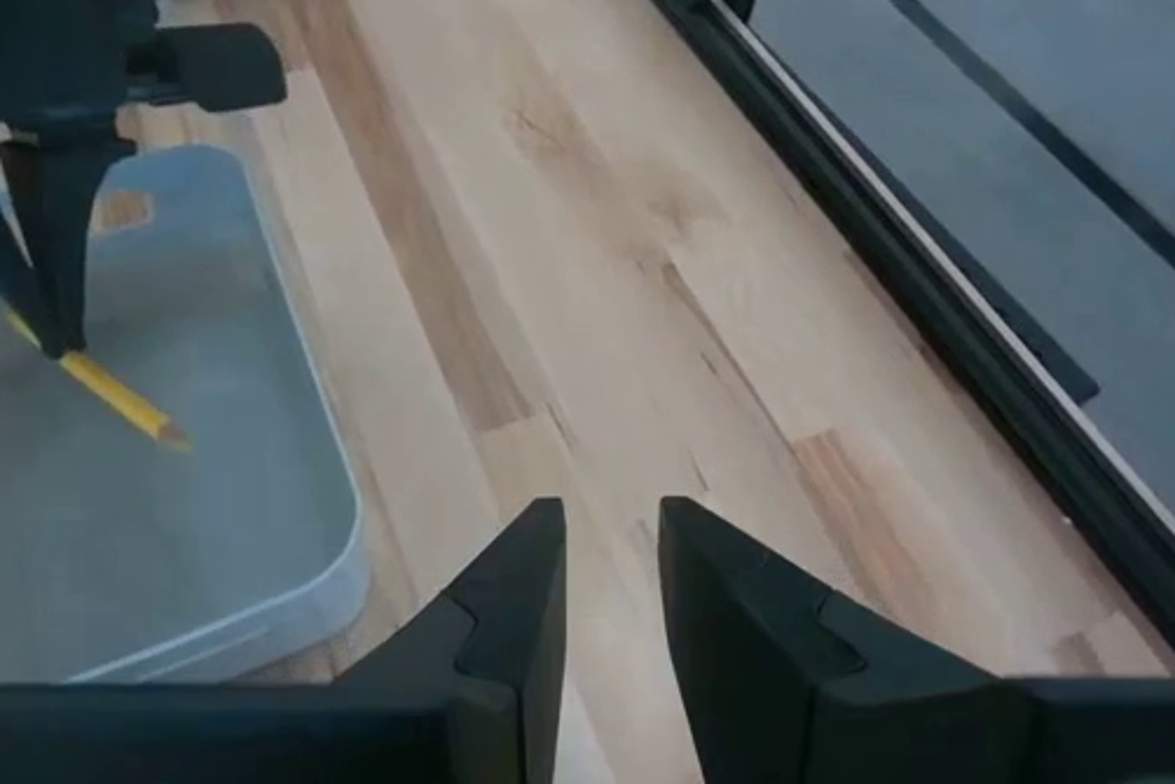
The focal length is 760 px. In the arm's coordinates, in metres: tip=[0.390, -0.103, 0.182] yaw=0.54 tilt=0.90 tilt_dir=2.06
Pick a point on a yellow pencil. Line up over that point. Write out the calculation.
Yellow pencil: at (101, 387)
Where the gripper would land: (533, 721)
Error right in the picture ≈ -0.170 m
Error up in the picture ≈ 0.111 m
Picture right, in the arm's axes = (cos(yaw), sin(yaw)) = (cos(0.54), sin(0.54)) = (0.858, 0.514)
Picture up, in the arm's axes = (-sin(yaw), cos(yaw)) = (-0.514, 0.858)
Move = error right × picture right + error up × picture up = -0.170 × (0.858, 0.514) + 0.111 × (-0.514, 0.858) = (-0.203, 0.008) m
Target = tip + move = (0.390, -0.103) + (-0.203, 0.008) = (0.187, -0.095) m
Length of the move = √((-0.203)² + 0.008²) = 0.203 m
Lined up before moving (within 0.02 m)? 0.203 ≥ 0.02, so no
